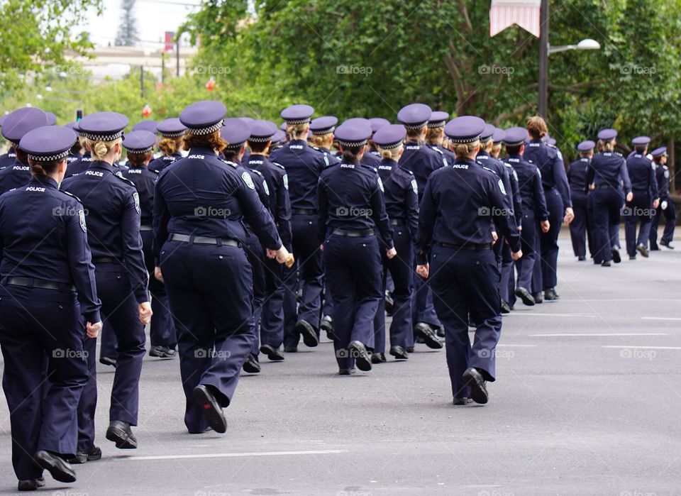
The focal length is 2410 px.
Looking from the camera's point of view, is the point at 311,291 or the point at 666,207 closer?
the point at 311,291

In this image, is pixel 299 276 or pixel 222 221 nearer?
pixel 222 221

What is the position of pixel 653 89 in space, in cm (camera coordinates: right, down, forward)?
(835, -422, 6423)

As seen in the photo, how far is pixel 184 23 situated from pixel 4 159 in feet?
152

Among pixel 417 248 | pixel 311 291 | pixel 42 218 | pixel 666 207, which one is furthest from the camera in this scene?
pixel 666 207

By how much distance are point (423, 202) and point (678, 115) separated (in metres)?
48.5

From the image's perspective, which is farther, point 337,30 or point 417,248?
point 337,30

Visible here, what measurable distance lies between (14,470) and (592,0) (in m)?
50.9

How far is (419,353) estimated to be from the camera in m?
23.4

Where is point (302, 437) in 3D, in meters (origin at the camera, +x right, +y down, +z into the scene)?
(-0.24, 1.22, 15.45)

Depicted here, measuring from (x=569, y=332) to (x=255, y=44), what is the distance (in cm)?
4228

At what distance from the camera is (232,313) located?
607 inches

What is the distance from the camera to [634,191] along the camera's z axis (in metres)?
46.3

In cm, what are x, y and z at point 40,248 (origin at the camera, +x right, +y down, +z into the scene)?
(-158, 0, 1271)

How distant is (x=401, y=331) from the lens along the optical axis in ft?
74.0

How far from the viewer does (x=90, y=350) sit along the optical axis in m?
13.8

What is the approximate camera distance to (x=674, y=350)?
2305 centimetres

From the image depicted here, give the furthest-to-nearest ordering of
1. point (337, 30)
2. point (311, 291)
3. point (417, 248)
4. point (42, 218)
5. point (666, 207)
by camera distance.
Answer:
1. point (337, 30)
2. point (666, 207)
3. point (311, 291)
4. point (417, 248)
5. point (42, 218)

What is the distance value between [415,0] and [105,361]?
42.3 metres

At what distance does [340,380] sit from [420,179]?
4.73m

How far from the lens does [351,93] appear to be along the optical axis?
65.5 m

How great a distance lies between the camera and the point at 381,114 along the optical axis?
66710mm

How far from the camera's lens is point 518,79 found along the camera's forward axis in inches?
2545
